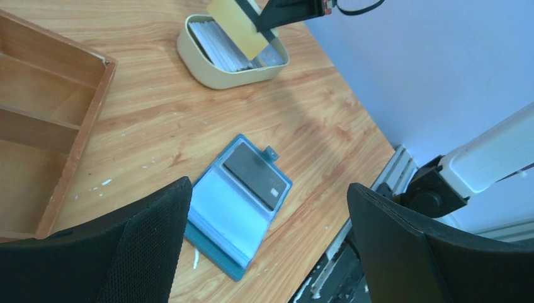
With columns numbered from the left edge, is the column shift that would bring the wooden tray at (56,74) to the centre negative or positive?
positive
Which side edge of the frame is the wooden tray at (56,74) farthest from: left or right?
right
